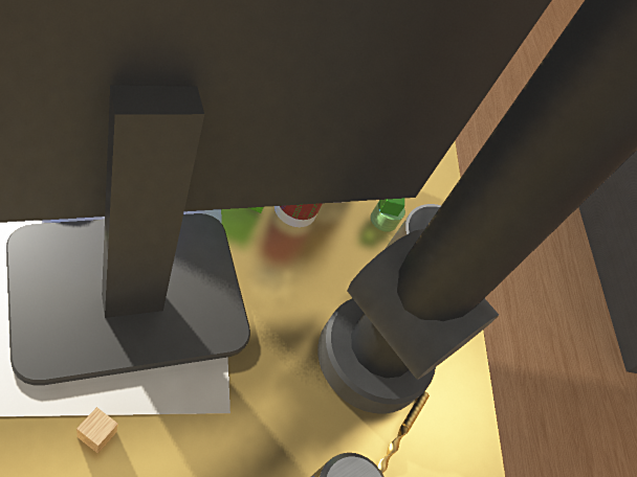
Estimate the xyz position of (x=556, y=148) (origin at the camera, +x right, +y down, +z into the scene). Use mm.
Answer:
(128, -49, 335)

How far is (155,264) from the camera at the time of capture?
52.3cm

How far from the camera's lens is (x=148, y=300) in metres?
0.573

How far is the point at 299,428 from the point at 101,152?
1.043 feet

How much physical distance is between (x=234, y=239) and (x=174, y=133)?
29.8 centimetres

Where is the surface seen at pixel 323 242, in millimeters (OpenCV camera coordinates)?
(5, 4, 721)

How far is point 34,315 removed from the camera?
1.830 ft

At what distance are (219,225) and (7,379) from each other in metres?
0.258

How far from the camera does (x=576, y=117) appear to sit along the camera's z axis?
31.8 cm

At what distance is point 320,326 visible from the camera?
655 millimetres

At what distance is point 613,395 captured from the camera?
1.671 m

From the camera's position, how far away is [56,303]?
0.570m

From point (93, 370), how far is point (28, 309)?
0.281ft

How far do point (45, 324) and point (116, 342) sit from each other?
6.6 centimetres

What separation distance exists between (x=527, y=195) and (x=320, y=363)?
1.062 feet

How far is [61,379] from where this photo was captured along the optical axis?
0.535 m

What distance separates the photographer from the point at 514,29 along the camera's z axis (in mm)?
447

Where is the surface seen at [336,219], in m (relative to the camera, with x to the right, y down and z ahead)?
(0.022, -0.023, 0.747)
